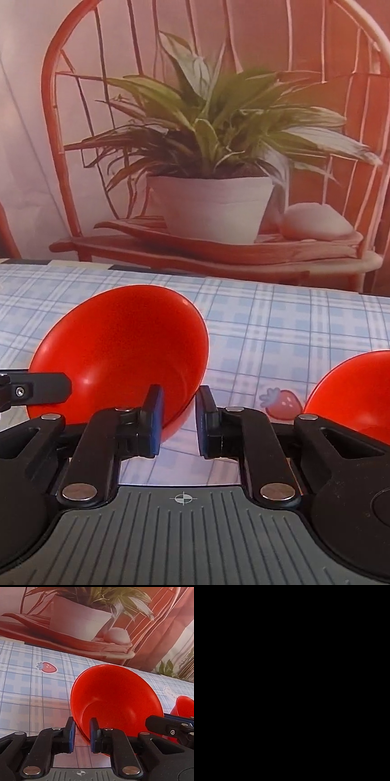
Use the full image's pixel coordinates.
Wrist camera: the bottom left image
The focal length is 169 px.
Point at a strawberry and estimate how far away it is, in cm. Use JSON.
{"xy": [46, 667], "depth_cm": 25.8}
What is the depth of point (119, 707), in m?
0.213
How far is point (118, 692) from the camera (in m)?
0.214
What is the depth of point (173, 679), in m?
0.426
